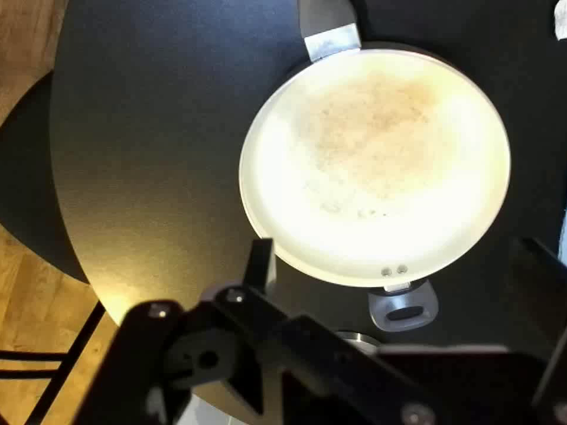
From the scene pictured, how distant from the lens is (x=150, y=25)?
0.432 metres

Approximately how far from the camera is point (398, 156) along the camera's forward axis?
47.6 centimetres

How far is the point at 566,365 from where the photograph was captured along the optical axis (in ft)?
0.260

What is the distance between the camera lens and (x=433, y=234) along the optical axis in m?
0.499

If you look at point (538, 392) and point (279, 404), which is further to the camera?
point (279, 404)

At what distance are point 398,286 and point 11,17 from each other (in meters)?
1.348

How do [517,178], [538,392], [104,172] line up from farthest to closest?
[104,172] > [517,178] > [538,392]

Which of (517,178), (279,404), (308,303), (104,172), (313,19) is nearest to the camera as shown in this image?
(279,404)

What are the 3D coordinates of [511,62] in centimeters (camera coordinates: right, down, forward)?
(22.3, -14.7, 41.1)

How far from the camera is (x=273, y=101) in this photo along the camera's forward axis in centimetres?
41.2

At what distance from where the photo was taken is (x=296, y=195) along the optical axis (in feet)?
1.692

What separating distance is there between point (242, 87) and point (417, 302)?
1.028 feet

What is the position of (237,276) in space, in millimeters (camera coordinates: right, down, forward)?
(-63, 88, 600)

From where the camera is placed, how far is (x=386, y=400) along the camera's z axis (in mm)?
71

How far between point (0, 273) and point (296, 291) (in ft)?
5.350

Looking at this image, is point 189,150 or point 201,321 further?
point 189,150

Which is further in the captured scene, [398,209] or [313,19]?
[398,209]

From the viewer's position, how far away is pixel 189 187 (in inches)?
20.78

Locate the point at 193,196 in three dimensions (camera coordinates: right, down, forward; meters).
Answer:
(-0.109, -0.019, 0.535)

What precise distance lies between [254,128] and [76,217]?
287 mm

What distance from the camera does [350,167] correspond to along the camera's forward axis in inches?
19.28

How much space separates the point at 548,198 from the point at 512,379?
480mm

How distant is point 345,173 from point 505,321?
332 mm
